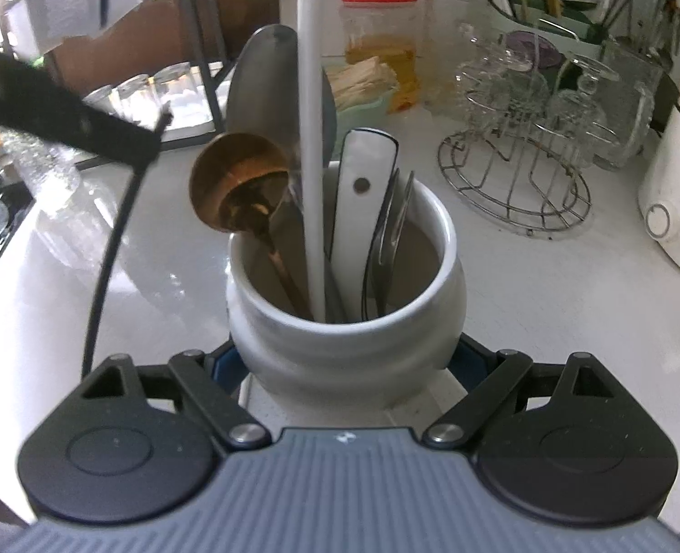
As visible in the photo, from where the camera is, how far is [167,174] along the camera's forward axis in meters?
0.337

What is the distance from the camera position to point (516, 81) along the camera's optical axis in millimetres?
240

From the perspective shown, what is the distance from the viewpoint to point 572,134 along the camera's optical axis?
0.841 ft

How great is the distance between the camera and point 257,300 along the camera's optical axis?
0.268 feet

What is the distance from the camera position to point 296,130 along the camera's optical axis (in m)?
0.091

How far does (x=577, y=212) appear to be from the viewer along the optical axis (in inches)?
10.59

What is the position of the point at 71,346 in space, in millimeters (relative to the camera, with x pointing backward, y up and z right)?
(-212, -63, -226)

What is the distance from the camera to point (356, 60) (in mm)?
348

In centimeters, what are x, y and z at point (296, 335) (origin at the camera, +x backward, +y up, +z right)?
(-7.9, -1.4, -1.0)

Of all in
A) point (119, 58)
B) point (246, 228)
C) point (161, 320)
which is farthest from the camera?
point (119, 58)

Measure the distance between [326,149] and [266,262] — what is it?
3.9 cm

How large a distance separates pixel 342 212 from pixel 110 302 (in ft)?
0.793

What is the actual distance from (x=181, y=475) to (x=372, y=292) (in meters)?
0.083

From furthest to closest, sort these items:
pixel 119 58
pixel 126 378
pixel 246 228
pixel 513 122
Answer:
pixel 119 58 → pixel 513 122 → pixel 246 228 → pixel 126 378

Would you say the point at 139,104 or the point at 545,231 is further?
the point at 139,104

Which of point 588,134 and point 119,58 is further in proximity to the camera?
point 119,58

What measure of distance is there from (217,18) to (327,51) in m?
0.182

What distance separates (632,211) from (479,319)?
0.867ft

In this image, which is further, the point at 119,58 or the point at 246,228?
the point at 119,58

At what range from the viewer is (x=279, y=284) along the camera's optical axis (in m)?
0.105

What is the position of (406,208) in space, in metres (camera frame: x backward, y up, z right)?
(-0.104, 0.021, 0.021)

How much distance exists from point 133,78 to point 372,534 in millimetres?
522

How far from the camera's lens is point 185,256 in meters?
0.263
